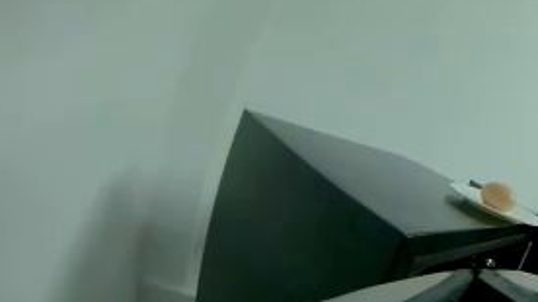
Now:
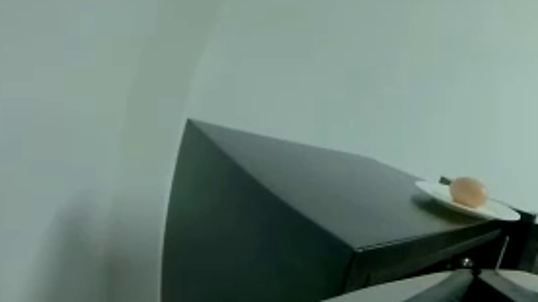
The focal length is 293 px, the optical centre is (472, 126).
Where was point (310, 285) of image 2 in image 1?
[361, 263]
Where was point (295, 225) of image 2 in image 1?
[351, 210]
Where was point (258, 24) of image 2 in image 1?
[307, 24]
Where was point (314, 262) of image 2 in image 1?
[368, 243]
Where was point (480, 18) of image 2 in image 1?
[517, 29]
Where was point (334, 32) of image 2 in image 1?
[377, 35]
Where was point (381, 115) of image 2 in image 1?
[416, 118]
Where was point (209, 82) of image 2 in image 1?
[257, 75]
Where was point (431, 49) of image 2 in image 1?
[469, 57]
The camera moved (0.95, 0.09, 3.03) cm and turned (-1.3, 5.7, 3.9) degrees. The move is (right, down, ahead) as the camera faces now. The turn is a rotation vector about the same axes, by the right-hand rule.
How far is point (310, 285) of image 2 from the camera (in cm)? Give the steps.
Same point in image 1: (361, 263)
Lens distortion: too large to triangulate
Estimated depth ≈ 16.2 cm
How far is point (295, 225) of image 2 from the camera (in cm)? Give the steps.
Same point in image 1: (351, 210)
Lens distortion: too large to triangulate
Estimated depth ≈ 18.0 cm
